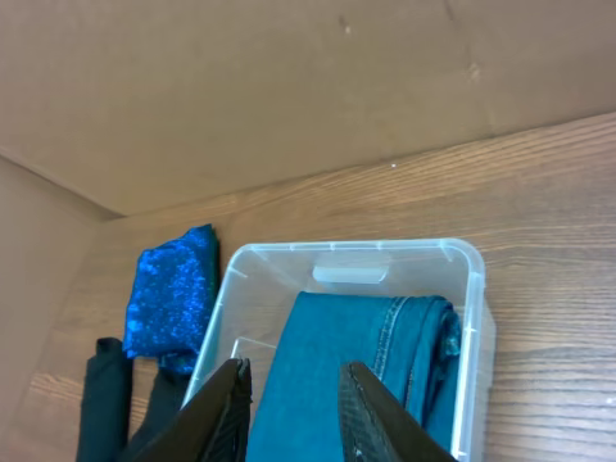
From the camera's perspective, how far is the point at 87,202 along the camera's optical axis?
3.329 feet

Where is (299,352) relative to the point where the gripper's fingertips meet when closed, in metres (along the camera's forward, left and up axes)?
(0.342, 0.005, -0.093)

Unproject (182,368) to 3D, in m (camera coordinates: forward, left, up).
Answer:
(0.582, 0.177, -0.195)

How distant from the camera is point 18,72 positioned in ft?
1.925

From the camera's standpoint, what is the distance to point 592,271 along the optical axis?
1.304 ft

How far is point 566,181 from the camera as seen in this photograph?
1.474 feet

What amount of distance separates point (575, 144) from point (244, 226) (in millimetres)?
483

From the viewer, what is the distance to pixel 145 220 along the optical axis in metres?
0.924

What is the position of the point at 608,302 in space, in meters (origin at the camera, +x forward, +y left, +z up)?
(0.379, -0.268, -0.064)

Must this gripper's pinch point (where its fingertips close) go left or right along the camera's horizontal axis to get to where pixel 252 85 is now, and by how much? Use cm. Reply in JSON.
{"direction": "left", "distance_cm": 6.8}

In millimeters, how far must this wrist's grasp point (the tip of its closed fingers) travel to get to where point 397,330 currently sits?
307

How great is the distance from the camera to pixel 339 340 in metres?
0.415

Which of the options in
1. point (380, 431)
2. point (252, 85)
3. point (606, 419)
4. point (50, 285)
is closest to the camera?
point (380, 431)

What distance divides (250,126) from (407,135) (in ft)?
0.726

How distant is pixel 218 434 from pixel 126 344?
670 mm

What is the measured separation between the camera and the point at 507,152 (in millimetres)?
504

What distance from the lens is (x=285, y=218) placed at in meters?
0.666

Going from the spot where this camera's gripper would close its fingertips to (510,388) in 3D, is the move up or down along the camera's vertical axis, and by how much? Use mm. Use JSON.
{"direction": "down", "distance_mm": 111}

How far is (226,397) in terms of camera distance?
7.1 cm

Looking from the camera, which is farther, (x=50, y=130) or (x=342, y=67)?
(x=50, y=130)

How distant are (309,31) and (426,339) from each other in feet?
1.102

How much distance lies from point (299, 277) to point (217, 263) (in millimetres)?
256

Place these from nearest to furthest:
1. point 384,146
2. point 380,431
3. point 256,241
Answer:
point 380,431 < point 384,146 < point 256,241

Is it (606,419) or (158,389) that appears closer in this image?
(606,419)

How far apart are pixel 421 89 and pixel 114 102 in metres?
0.439

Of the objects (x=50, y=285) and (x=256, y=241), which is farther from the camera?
(x=50, y=285)

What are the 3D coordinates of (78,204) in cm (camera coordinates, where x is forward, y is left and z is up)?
(99.8, 56.3, 6.5)
